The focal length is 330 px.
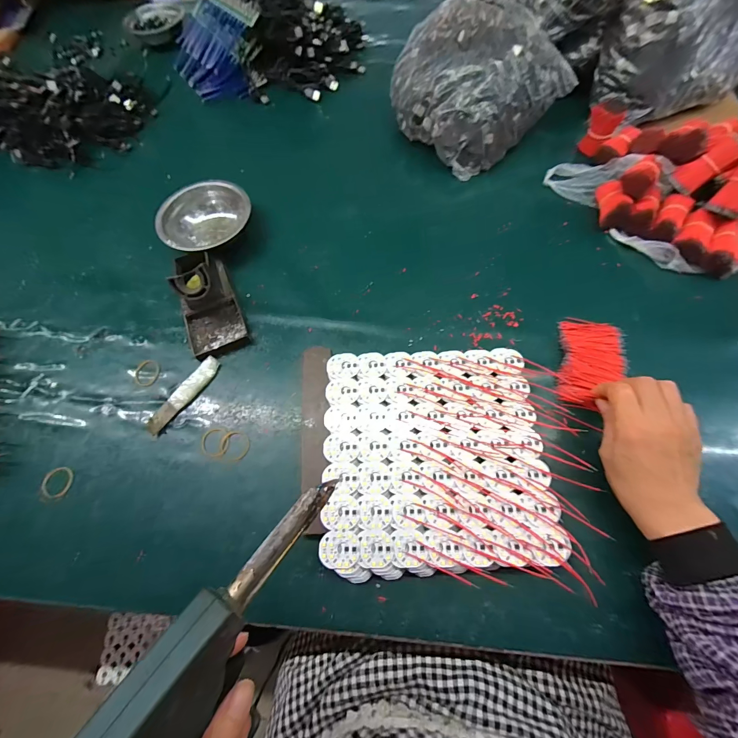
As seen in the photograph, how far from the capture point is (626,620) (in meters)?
0.292

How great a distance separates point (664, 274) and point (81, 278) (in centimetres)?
79.7

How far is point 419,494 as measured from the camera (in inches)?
12.73

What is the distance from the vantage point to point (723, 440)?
0.355 metres

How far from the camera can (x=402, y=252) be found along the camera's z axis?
472 millimetres

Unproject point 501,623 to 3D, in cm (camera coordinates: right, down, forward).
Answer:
(11.7, 22.6, 29.6)

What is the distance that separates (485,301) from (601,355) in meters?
0.148

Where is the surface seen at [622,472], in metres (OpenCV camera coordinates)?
(0.228, 0.093, 0.302)

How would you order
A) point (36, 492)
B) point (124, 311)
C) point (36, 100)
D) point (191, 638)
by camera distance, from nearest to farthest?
point (191, 638) < point (36, 492) < point (124, 311) < point (36, 100)

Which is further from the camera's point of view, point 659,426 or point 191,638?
point 659,426

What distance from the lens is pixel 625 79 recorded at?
508mm

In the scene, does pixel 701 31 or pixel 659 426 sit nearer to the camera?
pixel 659 426

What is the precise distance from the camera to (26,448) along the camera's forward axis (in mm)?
379

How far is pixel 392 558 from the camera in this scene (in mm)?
302

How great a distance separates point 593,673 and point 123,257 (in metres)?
0.772

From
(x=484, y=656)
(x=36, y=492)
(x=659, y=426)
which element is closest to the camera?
(x=659, y=426)

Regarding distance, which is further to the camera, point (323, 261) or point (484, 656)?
point (323, 261)

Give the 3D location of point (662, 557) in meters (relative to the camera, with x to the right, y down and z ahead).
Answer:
(0.261, 0.168, 0.298)

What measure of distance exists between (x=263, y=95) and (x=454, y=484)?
731 millimetres

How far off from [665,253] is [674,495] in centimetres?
32.9

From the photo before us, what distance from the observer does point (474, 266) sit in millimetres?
460

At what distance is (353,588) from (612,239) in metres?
0.549

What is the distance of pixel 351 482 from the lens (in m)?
0.331
